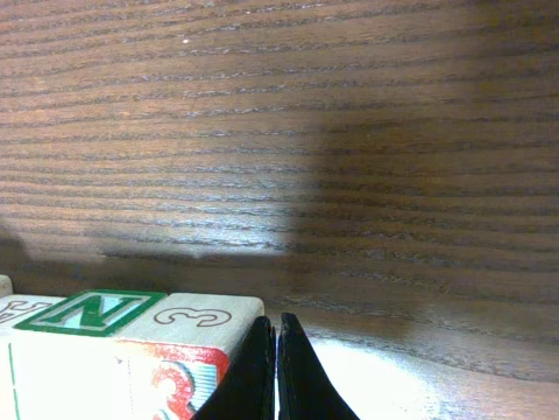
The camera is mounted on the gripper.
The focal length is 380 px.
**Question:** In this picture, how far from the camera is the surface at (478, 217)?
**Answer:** 93 mm

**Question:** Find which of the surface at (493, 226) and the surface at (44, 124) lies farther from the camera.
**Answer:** the surface at (44, 124)

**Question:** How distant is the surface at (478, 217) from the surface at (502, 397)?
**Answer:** 47 mm

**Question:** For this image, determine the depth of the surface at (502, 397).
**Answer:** 98 mm

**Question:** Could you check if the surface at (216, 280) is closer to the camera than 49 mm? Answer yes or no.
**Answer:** no

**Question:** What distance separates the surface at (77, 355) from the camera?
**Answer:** 85 mm

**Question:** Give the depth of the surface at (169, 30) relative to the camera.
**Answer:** 103 mm

